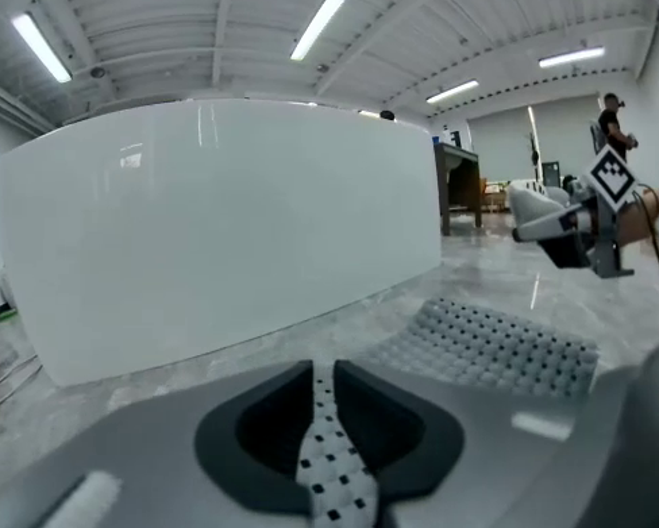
Which is the closer of the two, the point at 426,81 or the white curved tub wall at 220,212? Don't guess: give can't see it if it isn't shown.
white curved tub wall at 220,212

